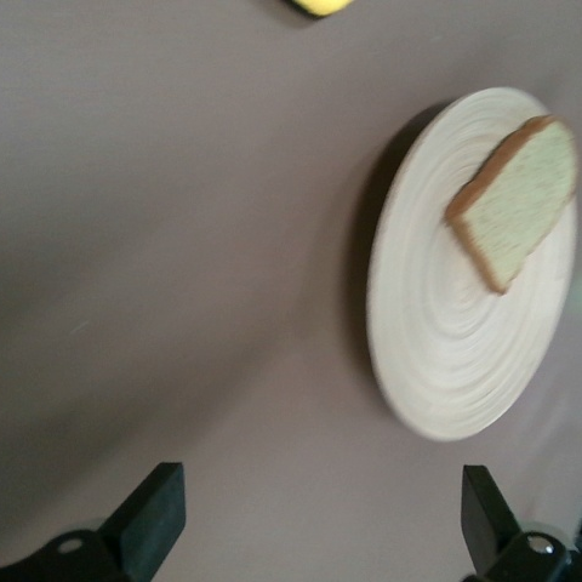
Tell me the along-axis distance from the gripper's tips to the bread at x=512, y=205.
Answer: 262 mm
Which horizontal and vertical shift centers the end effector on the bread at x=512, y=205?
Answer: 149 mm to the right, 120 mm up
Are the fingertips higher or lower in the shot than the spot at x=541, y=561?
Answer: higher
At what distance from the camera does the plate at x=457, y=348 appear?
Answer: 431 mm
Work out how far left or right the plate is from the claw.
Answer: 104 mm to the right
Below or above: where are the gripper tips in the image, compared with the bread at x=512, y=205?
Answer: below
